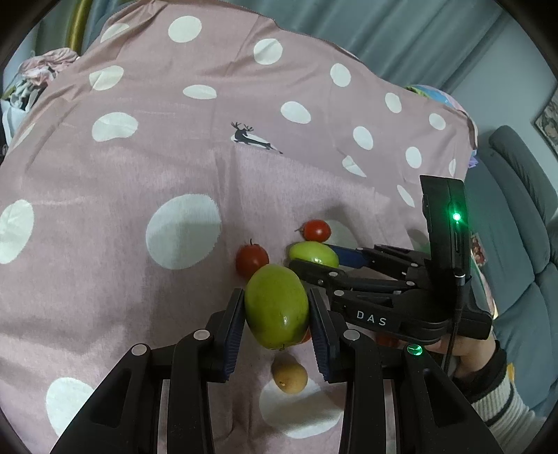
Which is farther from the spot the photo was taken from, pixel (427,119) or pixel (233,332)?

pixel (427,119)

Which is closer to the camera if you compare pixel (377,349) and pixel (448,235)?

pixel (377,349)

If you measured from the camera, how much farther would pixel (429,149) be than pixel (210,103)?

20.9 cm

